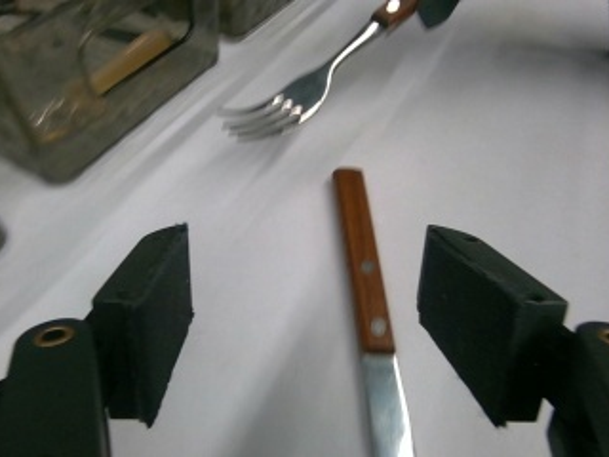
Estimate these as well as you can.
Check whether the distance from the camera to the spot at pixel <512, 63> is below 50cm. yes
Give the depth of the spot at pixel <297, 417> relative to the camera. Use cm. Approximately 14.7cm.
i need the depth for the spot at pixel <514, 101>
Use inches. Roughly 11.6in from the viewpoint.
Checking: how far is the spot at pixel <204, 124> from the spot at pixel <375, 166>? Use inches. It comes to 4.0in.
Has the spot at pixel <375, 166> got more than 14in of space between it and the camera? no
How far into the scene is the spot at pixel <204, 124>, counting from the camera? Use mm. The camera is 239mm from the spot at pixel <204, 124>.
